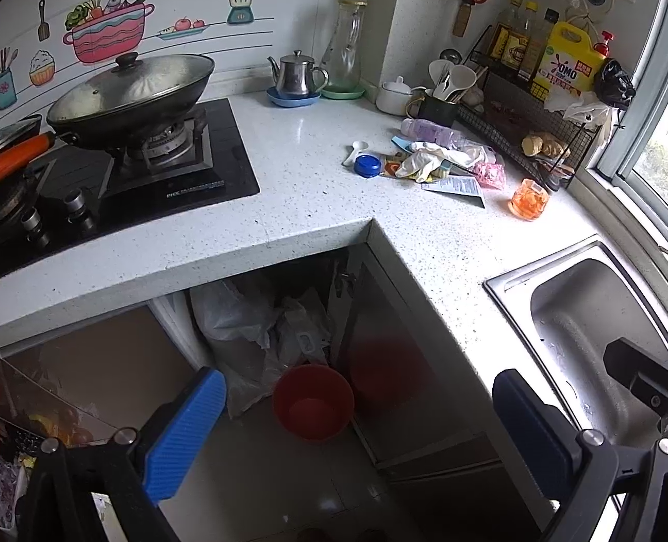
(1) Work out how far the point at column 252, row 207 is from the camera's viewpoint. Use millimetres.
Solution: About 420mm from the camera.
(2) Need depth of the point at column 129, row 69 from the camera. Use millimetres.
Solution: I'd say 345mm.
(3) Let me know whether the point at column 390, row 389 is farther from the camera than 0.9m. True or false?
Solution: false
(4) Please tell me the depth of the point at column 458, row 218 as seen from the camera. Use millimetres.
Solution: That's 453mm.
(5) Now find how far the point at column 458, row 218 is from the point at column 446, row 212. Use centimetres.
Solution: approx 2cm
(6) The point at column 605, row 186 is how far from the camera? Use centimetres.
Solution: Depth: 51cm.
